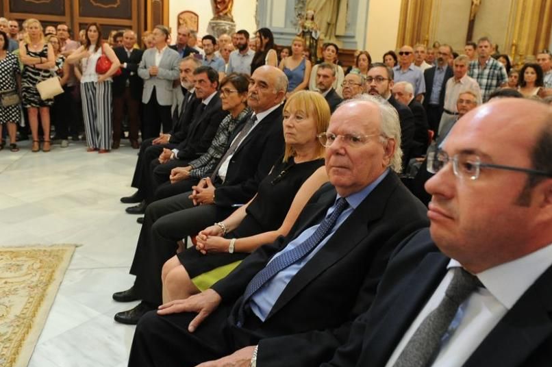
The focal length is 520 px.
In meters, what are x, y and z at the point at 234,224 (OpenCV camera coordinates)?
(-0.21, 0.21, 2.65)

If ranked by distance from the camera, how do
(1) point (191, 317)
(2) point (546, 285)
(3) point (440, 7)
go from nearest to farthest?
(2) point (546, 285)
(1) point (191, 317)
(3) point (440, 7)

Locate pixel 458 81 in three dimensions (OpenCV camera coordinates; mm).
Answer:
(1919, -1076, 5404)

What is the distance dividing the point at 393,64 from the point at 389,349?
6581 millimetres

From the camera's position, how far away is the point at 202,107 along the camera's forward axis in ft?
14.5

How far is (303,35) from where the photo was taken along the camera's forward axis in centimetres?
803

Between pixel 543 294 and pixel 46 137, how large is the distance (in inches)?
274

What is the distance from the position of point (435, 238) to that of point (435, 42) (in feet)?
32.0

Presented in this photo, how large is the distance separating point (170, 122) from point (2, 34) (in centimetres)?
221

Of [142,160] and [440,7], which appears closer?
[142,160]

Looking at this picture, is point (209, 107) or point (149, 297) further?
point (209, 107)

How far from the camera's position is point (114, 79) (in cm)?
698

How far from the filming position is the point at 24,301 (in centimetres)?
299

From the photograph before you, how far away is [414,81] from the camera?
6.56 metres

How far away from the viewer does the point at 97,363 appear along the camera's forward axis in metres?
2.46

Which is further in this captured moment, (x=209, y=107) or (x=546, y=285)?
(x=209, y=107)

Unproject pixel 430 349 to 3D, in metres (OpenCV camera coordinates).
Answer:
(0.31, 0.33, 1.05)

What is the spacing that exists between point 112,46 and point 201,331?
6.53 meters

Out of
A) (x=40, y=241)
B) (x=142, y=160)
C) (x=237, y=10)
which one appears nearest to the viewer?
(x=40, y=241)

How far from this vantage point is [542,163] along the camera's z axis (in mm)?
923

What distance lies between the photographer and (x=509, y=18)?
9.95 metres

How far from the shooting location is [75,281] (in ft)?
10.8

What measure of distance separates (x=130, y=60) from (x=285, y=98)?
4312 millimetres
